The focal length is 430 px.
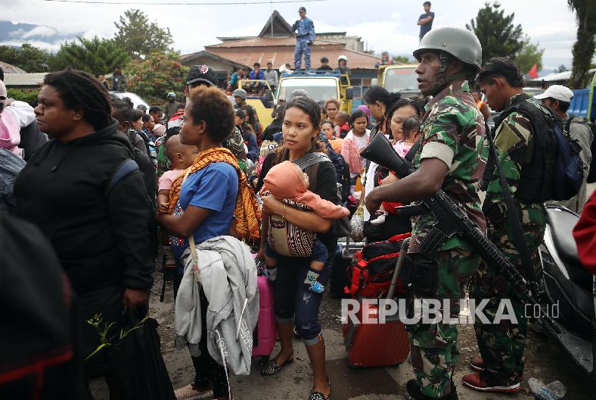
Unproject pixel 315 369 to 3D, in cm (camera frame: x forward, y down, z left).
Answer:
(287, 113, -11)

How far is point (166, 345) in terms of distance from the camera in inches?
142

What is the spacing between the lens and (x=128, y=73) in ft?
73.7

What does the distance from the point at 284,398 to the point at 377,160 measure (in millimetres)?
1717

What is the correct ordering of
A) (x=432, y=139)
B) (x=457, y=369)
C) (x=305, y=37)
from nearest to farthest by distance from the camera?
(x=432, y=139) → (x=457, y=369) → (x=305, y=37)

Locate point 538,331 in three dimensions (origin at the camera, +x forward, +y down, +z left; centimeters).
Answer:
(375, 114, -209)

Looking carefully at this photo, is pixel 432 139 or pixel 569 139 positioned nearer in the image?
pixel 432 139

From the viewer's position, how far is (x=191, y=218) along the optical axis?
2.33 meters

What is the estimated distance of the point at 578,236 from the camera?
186cm

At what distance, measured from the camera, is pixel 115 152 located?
2.11m

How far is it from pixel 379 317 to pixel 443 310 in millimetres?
559

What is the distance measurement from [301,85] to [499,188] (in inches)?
329

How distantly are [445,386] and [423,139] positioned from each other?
1.45 metres

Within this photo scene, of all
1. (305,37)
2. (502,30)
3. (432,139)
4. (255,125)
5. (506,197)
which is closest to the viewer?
(432,139)

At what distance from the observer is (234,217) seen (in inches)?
107

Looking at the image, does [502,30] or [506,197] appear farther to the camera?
[502,30]

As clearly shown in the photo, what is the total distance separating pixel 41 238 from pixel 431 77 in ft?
7.03

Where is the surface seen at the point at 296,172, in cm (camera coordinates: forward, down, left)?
(256, -16, 1)

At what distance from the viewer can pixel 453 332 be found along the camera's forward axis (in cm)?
251

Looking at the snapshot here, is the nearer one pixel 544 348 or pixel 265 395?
pixel 265 395

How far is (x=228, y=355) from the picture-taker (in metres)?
2.38

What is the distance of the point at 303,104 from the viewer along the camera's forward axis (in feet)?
9.14

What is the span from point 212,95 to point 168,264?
1.06 meters
